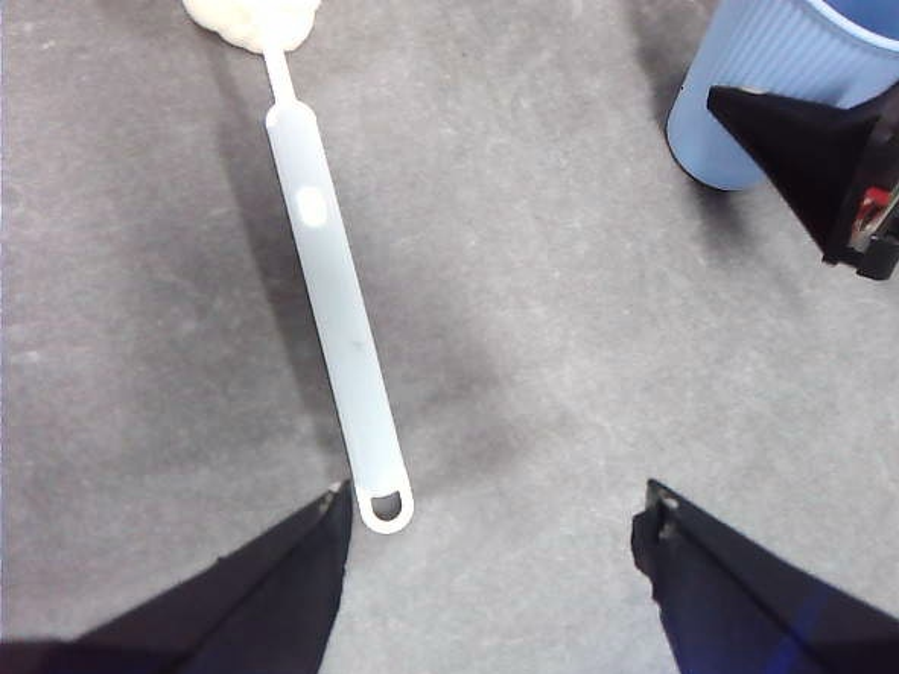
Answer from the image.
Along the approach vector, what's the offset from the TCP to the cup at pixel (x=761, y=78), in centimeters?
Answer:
around 17.4 centimeters
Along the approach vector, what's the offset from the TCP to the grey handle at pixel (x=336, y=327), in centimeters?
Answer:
around 12.6 centimeters
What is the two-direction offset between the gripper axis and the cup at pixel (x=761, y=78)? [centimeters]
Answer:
right by 10.1 centimeters and up by 8.2 centimeters
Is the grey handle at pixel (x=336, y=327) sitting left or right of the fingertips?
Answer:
left
